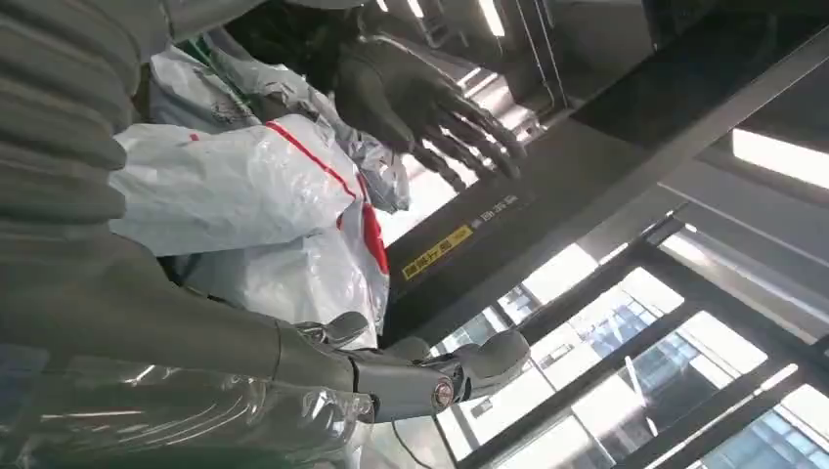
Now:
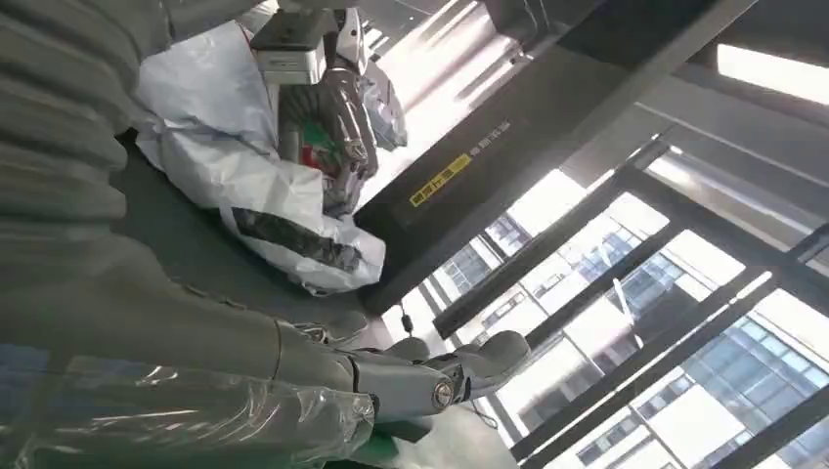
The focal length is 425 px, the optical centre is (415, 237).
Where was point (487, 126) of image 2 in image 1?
[491, 198]
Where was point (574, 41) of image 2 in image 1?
[588, 116]
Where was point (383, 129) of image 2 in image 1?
[383, 190]
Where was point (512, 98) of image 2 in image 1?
[520, 169]
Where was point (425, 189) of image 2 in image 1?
[420, 260]
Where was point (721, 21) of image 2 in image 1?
[745, 107]
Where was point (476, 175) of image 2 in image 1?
[476, 249]
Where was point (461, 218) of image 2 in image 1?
[457, 295]
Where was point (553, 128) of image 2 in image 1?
[562, 205]
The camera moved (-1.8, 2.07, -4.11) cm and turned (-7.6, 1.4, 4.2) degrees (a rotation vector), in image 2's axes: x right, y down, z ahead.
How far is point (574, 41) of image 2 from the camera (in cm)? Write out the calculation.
Match in image 1: (588, 116)
Lens distortion: small
Without the rotation = (588, 116) rotated by (7.6, -1.4, -4.2) degrees = (573, 41)
Parallax in x = 573 - 574 = -1 px, too small to triangulate
Depth by eye: about 52.8 cm
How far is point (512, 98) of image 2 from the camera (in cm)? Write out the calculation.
Match in image 1: (520, 169)
Lens distortion: small
Without the rotation = (520, 169) rotated by (7.6, -1.4, -4.2) degrees = (505, 103)
Parallax in x = 505 - 512 = -7 px, too small to triangulate
Depth by eye: about 53.2 cm
